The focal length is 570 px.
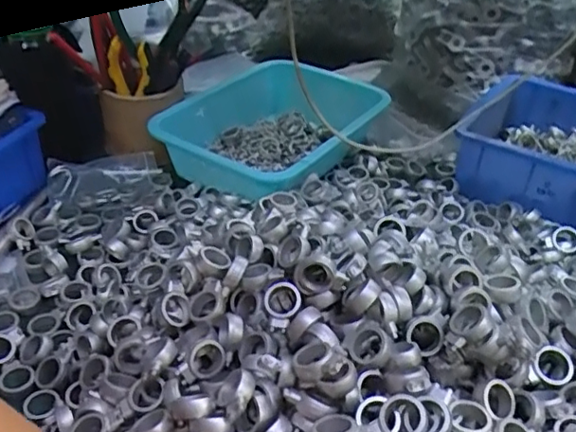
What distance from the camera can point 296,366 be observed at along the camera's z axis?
353 mm

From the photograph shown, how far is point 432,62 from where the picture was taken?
0.770 metres

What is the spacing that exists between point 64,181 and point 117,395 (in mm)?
375

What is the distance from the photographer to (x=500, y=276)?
416 millimetres

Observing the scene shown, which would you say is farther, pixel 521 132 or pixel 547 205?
pixel 521 132

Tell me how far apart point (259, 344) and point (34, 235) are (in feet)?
1.110

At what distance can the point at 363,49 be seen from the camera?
0.933 metres

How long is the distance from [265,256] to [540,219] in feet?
1.059

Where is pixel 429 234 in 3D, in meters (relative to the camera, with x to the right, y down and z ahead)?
(0.114, 0.015, 0.460)

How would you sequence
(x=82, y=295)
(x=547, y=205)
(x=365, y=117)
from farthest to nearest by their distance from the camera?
(x=365, y=117), (x=547, y=205), (x=82, y=295)

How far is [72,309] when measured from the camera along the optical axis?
492mm

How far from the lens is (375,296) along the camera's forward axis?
376 mm

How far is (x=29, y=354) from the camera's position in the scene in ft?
1.480

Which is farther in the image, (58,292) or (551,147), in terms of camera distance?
(551,147)

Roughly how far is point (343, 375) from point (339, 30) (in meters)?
0.700

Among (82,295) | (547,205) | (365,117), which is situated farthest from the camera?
(365,117)

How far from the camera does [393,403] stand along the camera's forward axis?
0.323 m

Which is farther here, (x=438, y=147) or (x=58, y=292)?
(x=438, y=147)

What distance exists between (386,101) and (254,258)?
1.121 ft

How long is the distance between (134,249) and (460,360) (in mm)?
335

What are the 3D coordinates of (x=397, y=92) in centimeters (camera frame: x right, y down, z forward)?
(16.0, -18.1, 83.5)

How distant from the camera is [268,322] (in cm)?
39.1

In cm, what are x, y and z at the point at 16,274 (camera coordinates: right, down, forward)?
(-26.7, 5.7, 56.1)
